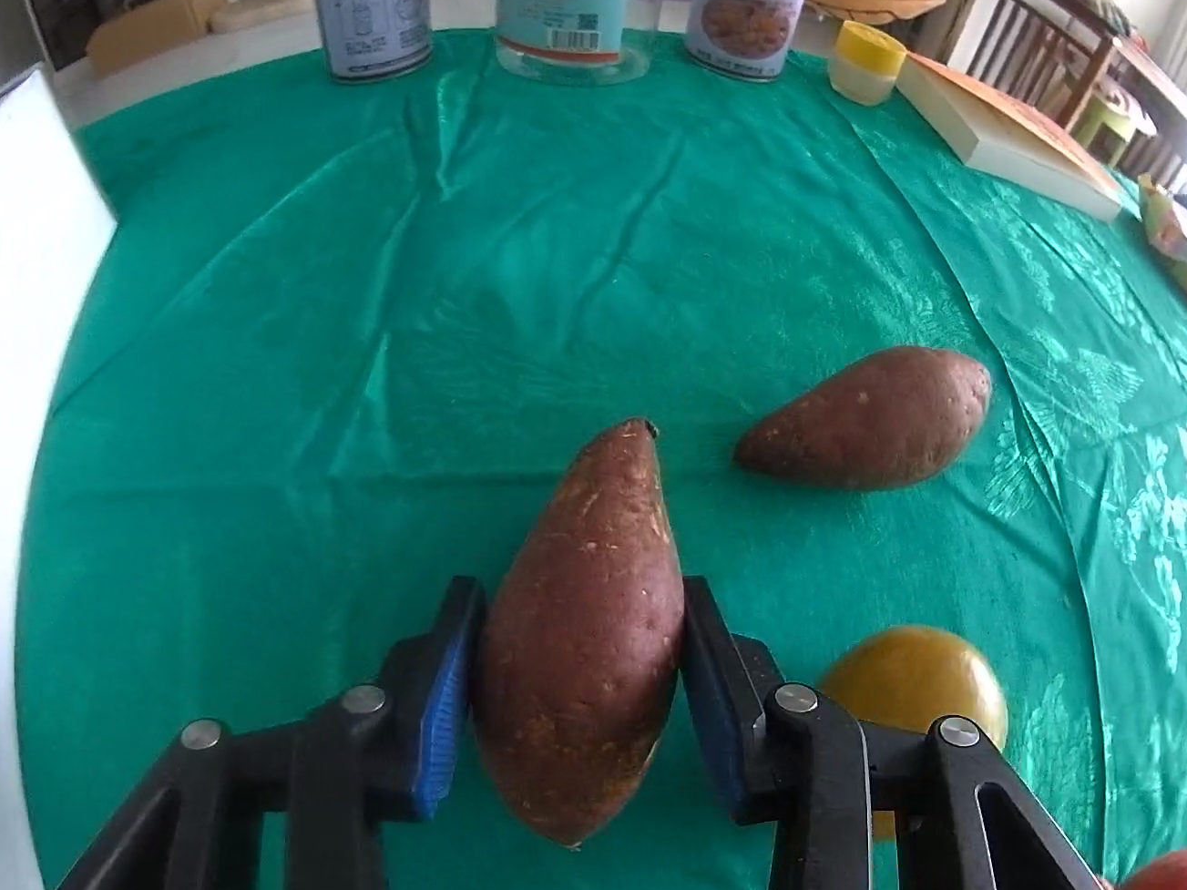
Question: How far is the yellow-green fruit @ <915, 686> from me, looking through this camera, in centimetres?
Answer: 8.9 centimetres

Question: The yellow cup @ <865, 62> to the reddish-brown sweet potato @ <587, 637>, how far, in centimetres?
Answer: 36.4 centimetres

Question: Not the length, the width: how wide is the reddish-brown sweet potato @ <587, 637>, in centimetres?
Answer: 3.7 centimetres

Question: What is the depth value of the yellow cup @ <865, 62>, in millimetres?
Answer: 255 millimetres

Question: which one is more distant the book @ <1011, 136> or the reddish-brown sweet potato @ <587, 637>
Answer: the book

